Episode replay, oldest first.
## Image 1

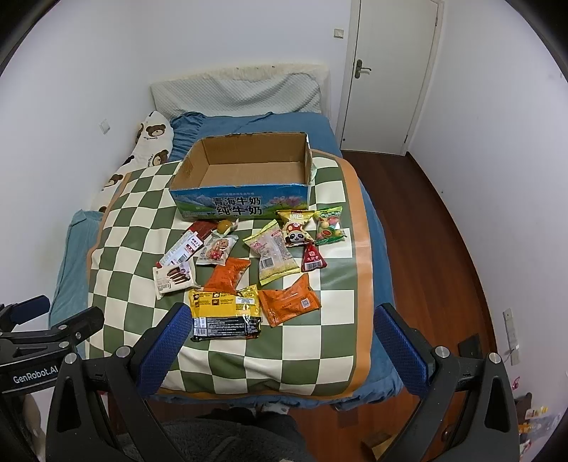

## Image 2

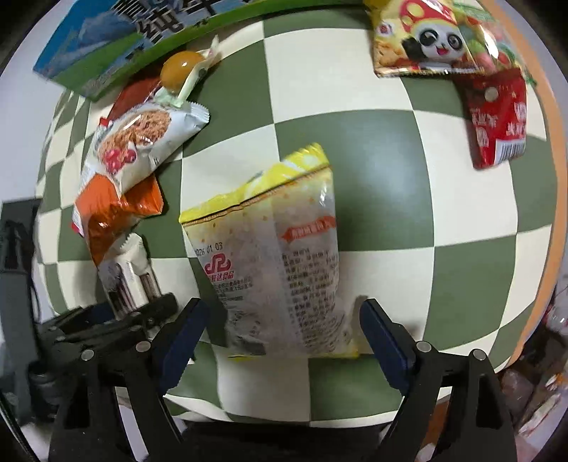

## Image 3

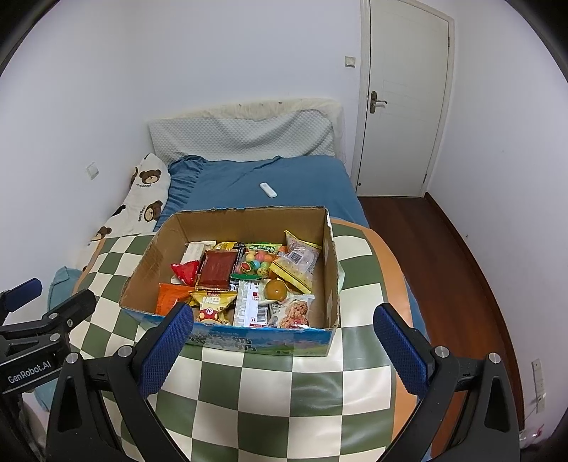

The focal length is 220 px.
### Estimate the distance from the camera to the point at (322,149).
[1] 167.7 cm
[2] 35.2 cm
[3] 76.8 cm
1

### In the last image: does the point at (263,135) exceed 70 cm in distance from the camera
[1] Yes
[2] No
1

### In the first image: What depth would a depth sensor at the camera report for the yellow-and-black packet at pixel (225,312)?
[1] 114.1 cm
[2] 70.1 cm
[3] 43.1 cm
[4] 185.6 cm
3

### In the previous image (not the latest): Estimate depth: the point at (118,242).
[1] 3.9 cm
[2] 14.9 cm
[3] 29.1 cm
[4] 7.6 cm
2

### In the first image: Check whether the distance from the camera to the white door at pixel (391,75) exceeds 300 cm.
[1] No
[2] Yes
1

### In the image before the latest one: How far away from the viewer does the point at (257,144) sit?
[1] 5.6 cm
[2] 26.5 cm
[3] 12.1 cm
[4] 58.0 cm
3

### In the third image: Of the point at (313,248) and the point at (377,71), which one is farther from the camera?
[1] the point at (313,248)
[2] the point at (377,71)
2

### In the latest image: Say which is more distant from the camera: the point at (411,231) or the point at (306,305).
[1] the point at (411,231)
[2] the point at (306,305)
1

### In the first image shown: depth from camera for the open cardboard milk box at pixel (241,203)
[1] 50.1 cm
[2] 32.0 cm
1

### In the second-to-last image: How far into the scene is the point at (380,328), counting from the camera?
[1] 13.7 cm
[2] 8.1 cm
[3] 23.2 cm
2

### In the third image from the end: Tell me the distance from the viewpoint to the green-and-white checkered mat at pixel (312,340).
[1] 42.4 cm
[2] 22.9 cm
1

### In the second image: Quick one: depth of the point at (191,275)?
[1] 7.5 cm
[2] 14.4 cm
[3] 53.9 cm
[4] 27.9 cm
2

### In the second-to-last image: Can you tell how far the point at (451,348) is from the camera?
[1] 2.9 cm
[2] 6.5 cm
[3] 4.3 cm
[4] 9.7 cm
4

